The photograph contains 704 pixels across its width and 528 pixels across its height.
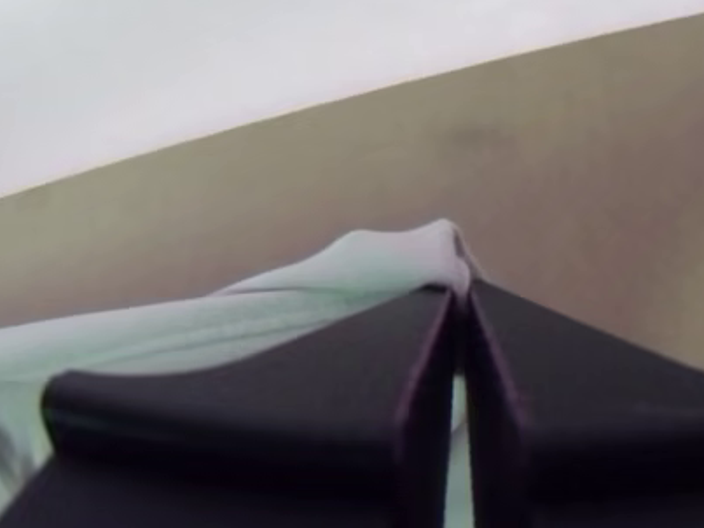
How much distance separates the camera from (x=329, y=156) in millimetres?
258

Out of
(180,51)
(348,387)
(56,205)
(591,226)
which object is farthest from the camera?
(56,205)

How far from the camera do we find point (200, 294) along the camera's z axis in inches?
10.15

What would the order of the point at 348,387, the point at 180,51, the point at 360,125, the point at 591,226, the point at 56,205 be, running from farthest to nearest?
1. the point at 56,205
2. the point at 180,51
3. the point at 360,125
4. the point at 591,226
5. the point at 348,387

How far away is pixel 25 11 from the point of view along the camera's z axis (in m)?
0.268

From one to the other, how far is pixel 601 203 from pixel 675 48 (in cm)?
7.6

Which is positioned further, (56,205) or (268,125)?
(56,205)

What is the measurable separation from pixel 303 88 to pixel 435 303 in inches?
8.86

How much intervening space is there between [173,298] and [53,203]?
0.146m

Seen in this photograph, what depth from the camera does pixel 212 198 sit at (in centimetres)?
28.0

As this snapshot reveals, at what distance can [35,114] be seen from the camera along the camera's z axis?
1.114 ft

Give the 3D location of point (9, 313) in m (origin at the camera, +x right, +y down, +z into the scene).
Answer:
(-0.208, 0.040, 0.322)

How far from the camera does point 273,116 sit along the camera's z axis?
300 mm

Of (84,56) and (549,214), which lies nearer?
(549,214)

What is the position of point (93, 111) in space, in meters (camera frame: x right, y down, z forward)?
(-0.159, -0.083, 0.332)

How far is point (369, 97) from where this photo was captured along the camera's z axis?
26.2cm

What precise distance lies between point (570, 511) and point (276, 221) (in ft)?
0.733

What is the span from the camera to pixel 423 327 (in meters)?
0.078

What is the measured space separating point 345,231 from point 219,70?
0.125m

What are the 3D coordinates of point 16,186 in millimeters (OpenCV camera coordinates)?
(-252, -43, 396)

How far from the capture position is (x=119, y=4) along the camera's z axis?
0.263 metres

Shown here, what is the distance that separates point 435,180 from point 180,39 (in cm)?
15.4

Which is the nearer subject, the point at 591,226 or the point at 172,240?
the point at 591,226
